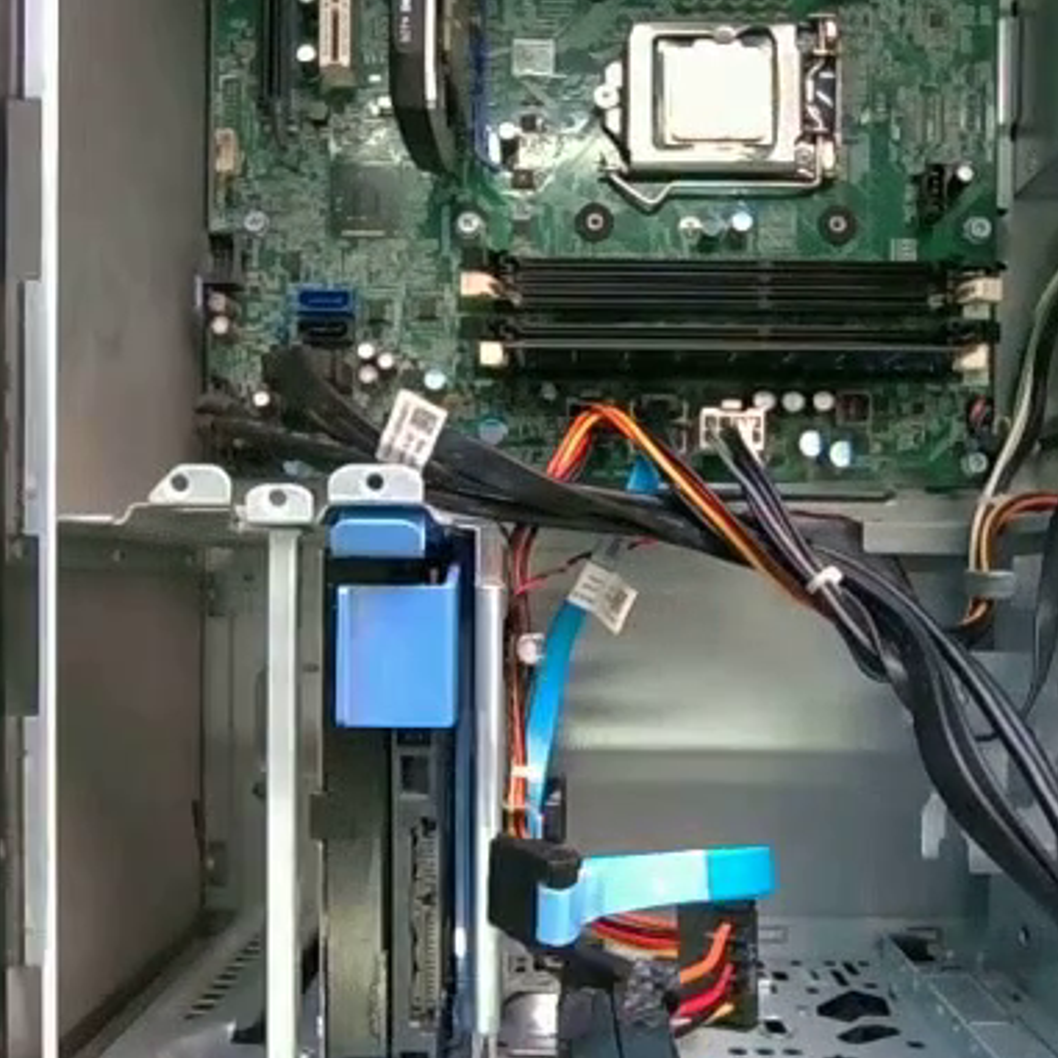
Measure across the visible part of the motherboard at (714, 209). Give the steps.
Physical size ≈ 24.3 cm
Opposite edges: (212, 209), (998, 209)
Size in the image = 998 - 212 = 786 px
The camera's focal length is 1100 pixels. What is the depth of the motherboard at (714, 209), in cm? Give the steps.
Depth = focal length * physical size / size in the image = 1100 * 24.3 / 786 = 34.0 cm
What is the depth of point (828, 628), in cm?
35.8
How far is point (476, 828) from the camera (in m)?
0.214
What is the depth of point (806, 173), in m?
0.334
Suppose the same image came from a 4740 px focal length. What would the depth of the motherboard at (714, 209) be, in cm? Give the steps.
Depth = focal length * physical size / size in the image = 4740 * 24.3 / 786 = 146.5 cm
